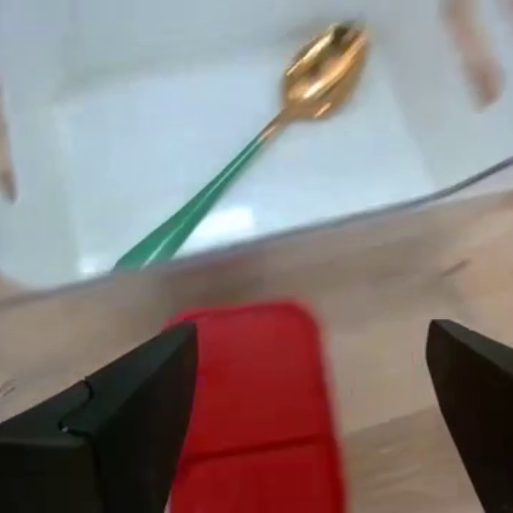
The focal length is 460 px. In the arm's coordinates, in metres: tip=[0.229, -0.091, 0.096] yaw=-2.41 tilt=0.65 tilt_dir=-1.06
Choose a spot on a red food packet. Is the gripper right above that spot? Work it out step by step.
Red food packet: at (245, 385)
Going straight down, the gripper lands at: (304, 348)
Gap right in the picture ≈ -0.016 m
Gap up in the picture ≈ -0.009 m
Picture right, in the arm's axes = (cos(yaw), sin(yaw)) = (cos(-2.41), sin(-2.41)) = (-0.744, -0.668)
Picture up, in the arm's axes = (-sin(yaw), cos(yaw)) = (0.668, -0.744)
Move = gap right × picture right + gap up × picture up = -0.016 × (-0.744, -0.668) + (-0.009) × (0.668, -0.744) = (0.006, 0.017) m
Goal = tip + move = (0.229, -0.091) + (0.006, 0.017) = (0.235, -0.074) m
Length of the move = √(0.006² + 0.017²) = 0.018 m
Lined up (within 0.02 m)? 0.018 < 0.02, so yes
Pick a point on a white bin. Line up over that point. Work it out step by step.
White bin: at (19, 257)
Going straight down, the gripper lands at: (304, 348)
Gap right in the picture ≈ -0.088 m
Gap up in the picture ≈ 0.031 m
Picture right, in the arm's axes = (cos(yaw), sin(yaw)) = (cos(-2.41), sin(-2.41)) = (-0.744, -0.668)
Picture up, in the arm's axes = (-sin(yaw), cos(yaw)) = (0.668, -0.744)
Move = gap right × picture right + gap up × picture up = -0.088 × (-0.744, -0.668) + 0.031 × (0.668, -0.744) = (0.086, 0.036) m
Goal = tip + move = (0.229, -0.091) + (0.086, 0.036) = (0.315, -0.055) m
Length of the move = √(0.086² + 0.036²) = 0.093 m
Lined up before the move (within 0.02 m)? 0.093 ≥ 0.02, so no
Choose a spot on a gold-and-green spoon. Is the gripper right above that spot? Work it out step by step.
Gold-and-green spoon: at (262, 136)
Going straight down, the gripper lands at: (304, 348)
Gap right in the picture ≈ -0.003 m
Gap up in the picture ≈ 0.113 m
Picture right, in the arm's axes = (cos(yaw), sin(yaw)) = (cos(-2.41), sin(-2.41)) = (-0.744, -0.668)
Picture up, in the arm's axes = (-sin(yaw), cos(yaw)) = (0.668, -0.744)
Move = gap right × picture right + gap up × picture up = -0.003 × (-0.744, -0.668) + 0.113 × (0.668, -0.744) = (0.078, -0.082) m
Goal = tip + move = (0.229, -0.091) + (0.078, -0.082) = (0.307, -0.173) m
Length of the move = √(0.078² + (-0.082)²) = 0.113 m
Lined up (within 0.02 m)? 0.113 ≥ 0.02, so no
